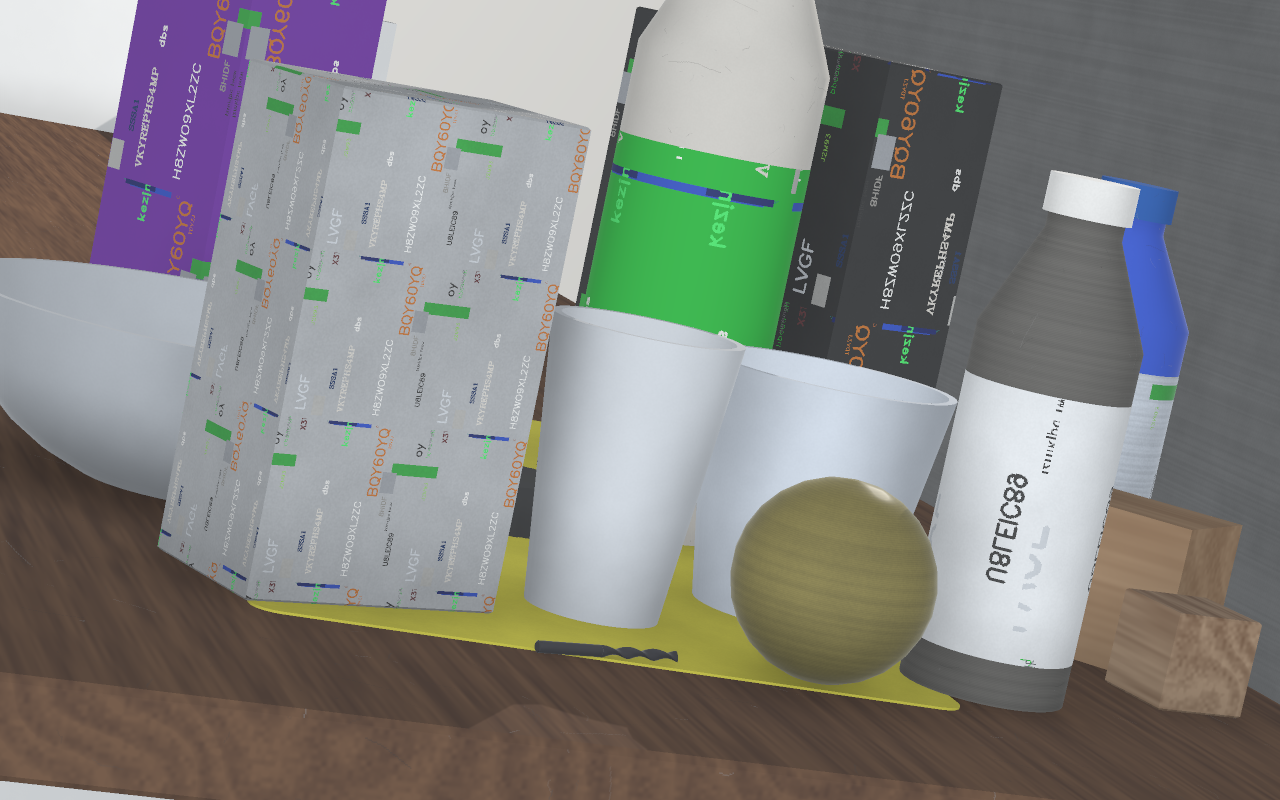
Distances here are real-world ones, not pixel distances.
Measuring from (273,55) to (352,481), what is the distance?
0.977ft

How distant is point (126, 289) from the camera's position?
1184 millimetres

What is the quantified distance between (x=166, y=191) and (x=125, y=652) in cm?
39.7

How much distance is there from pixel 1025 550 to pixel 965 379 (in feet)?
0.202

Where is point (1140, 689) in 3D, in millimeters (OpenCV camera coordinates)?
(175, 101, 1087)

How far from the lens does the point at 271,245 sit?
95.5 cm

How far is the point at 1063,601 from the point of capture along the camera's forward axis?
1023 mm

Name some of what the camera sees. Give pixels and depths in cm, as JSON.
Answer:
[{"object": "cup", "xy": [621, 460], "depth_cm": 100.8}]

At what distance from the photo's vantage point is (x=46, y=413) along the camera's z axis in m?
1.049

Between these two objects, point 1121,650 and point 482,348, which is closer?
point 482,348

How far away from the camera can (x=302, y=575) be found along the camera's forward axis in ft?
3.145

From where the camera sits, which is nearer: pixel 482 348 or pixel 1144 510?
pixel 482 348

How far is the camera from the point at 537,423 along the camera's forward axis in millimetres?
1434

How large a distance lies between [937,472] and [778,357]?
1.045m

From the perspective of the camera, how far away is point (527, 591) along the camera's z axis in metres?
1.035

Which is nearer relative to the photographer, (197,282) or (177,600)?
(177,600)

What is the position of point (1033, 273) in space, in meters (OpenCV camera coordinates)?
(0.129, -0.041, 1.018)

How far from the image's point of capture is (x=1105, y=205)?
101.3 centimetres
